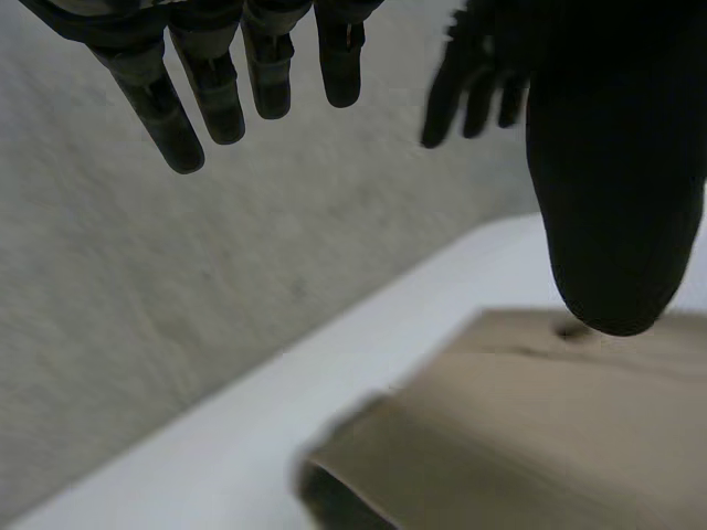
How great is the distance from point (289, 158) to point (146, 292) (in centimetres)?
27.6

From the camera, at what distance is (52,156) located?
471 millimetres

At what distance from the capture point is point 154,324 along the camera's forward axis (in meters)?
0.56

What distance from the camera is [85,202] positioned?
1.622 ft

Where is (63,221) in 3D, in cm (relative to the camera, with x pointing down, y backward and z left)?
(-5.3, -48.4, 32.8)

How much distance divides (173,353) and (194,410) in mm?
80

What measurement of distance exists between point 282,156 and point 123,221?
0.776 ft

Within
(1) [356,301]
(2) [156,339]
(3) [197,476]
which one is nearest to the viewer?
(3) [197,476]

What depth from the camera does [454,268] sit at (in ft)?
2.49

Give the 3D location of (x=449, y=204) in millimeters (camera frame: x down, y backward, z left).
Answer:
(-123, -835, -182)

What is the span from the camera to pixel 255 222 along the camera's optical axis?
0.63m

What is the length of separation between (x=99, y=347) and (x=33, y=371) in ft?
0.23

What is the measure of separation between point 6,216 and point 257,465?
369mm

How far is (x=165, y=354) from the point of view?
0.57 metres

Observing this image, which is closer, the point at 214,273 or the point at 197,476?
the point at 197,476

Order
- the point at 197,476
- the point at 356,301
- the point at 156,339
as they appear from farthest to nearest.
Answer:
the point at 356,301
the point at 156,339
the point at 197,476

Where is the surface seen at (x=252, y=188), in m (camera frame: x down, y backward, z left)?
(-0.115, -0.617, 0.145)

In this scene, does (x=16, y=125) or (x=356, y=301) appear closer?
(x=16, y=125)

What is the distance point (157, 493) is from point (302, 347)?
27.3 cm

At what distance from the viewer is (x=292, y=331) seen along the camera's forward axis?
25.98 inches

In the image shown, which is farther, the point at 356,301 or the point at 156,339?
the point at 356,301

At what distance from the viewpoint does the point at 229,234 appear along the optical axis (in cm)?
60.8

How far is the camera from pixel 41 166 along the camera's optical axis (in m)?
0.47
